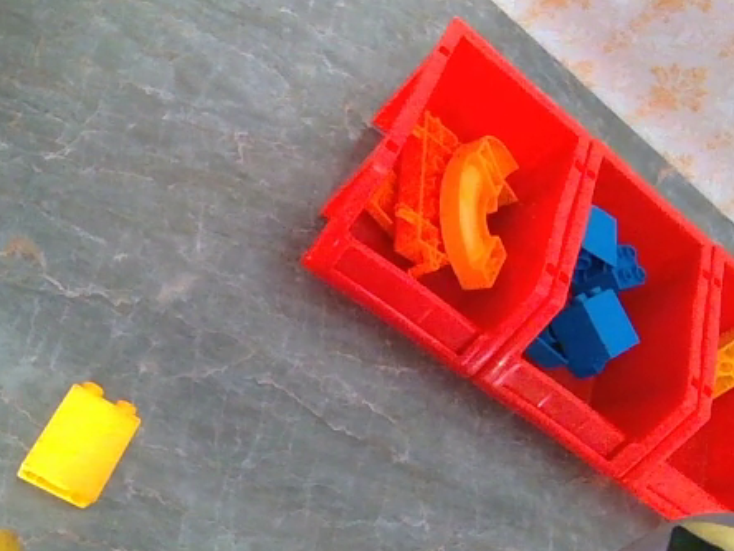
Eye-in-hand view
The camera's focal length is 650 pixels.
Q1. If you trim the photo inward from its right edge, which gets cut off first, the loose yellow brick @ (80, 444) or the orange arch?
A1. The orange arch.

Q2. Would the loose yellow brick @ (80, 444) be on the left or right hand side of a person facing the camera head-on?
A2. Right.

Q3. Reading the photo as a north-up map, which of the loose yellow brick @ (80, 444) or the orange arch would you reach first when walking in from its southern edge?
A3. The loose yellow brick.

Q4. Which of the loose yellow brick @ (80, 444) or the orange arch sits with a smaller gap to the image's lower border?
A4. The loose yellow brick.

